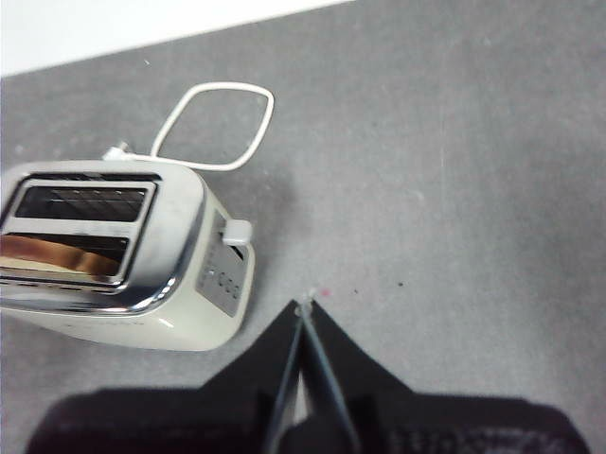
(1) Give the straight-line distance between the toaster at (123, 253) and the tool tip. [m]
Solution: 0.296
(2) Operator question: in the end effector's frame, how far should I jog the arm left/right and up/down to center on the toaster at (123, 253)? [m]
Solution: left by 0.165 and down by 0.088
